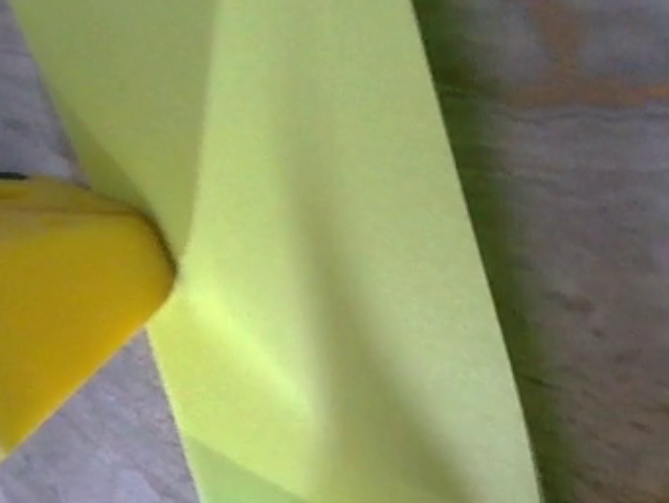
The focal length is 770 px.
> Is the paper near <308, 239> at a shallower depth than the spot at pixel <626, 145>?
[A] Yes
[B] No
[B]
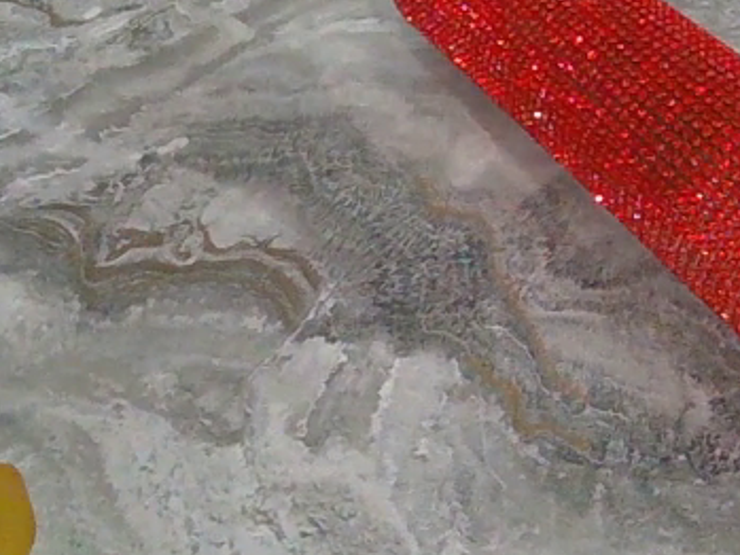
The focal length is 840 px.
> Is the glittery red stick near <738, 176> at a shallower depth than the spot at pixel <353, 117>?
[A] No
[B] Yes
[B]
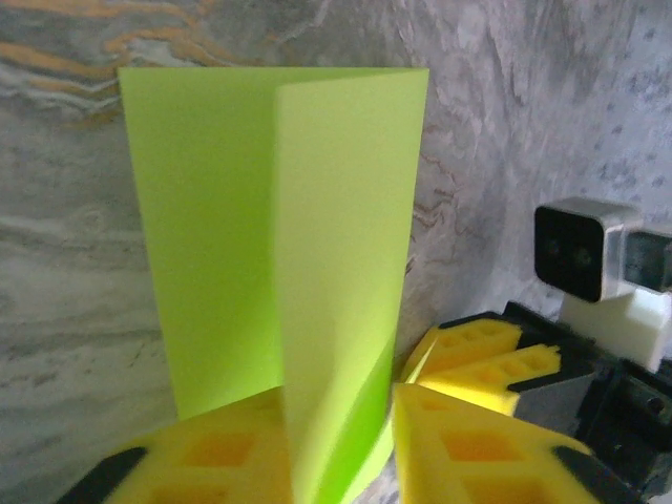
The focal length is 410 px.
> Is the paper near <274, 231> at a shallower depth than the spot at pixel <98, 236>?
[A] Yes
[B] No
[B]
